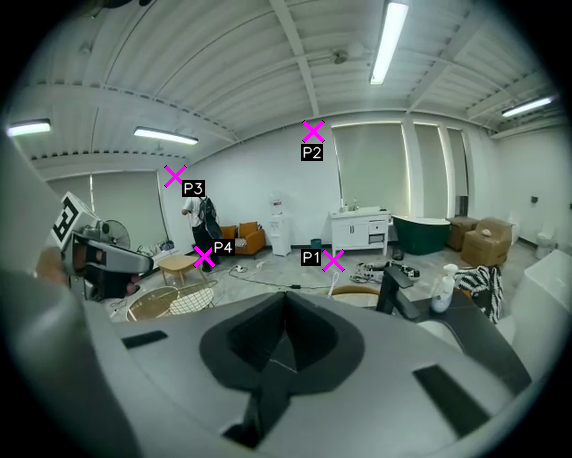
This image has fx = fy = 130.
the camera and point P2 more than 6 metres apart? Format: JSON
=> {"answer": false}
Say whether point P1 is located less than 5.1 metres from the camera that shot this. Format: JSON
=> {"answer": true}
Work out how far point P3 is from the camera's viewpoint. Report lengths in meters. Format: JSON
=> {"answer_m": 2.95}
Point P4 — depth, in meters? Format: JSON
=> {"answer_m": 2.31}
